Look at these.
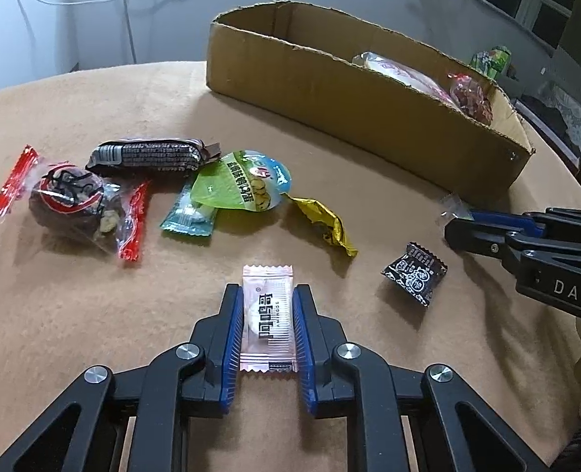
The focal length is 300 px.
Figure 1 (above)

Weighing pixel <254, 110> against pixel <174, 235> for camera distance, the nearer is pixel <174, 235>.
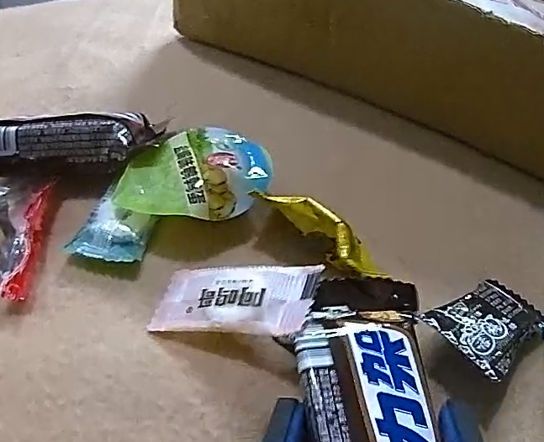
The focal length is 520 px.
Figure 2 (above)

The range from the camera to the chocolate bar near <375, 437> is 0.100m.
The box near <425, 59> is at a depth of 0.187m.
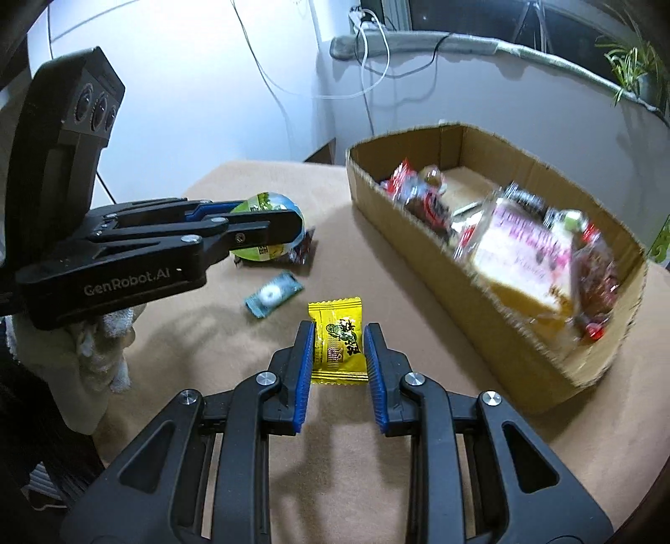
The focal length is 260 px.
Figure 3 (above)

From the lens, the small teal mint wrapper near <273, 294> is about 0.201m away.
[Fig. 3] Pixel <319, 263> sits 0.220m from the camera.
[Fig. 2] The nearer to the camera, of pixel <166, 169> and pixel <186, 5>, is pixel <166, 169>.
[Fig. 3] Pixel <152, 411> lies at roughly 0.140m from the camera.
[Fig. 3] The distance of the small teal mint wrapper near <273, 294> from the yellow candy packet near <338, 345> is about 0.095m.
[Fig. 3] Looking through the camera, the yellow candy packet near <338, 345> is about 0.123m away.
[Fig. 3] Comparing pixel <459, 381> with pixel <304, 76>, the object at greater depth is pixel <304, 76>.
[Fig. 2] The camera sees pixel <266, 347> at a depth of 0.138m.
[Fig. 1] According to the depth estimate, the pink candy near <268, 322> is 0.109m from the camera.
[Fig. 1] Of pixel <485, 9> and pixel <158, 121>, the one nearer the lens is pixel <158, 121>.
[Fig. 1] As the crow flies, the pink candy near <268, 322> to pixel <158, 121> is 0.164m.
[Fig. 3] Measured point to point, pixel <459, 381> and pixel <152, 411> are 0.228m apart.
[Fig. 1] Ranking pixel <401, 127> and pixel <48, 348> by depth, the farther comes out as pixel <401, 127>.
